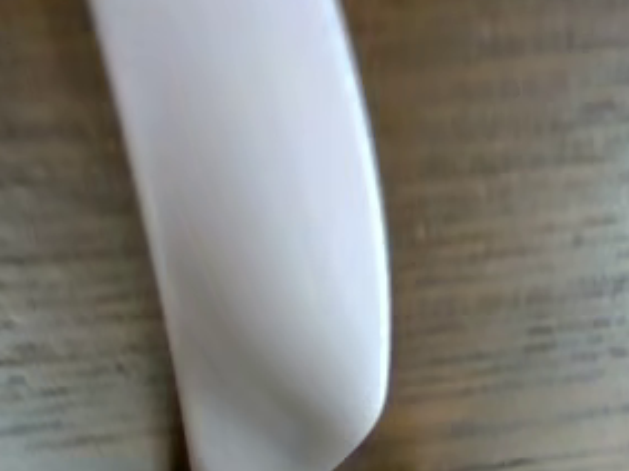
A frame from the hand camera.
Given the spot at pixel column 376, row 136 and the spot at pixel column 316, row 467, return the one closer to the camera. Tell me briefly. the spot at pixel column 376, row 136
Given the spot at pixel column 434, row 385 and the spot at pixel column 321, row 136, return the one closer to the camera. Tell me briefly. the spot at pixel column 321, row 136
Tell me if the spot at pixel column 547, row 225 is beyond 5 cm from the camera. yep
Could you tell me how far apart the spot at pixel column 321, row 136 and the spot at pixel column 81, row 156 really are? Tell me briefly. Around 2.1 cm, point to point.
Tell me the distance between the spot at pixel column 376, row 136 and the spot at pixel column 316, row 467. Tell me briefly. About 4.3 cm.
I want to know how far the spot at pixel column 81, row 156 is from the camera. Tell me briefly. Roughly 6.4 cm from the viewpoint.
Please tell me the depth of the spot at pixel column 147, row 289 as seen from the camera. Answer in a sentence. The spot at pixel column 147, row 289 sits about 7.2 cm away.
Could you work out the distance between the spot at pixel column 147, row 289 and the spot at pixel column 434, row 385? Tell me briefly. 3.5 cm
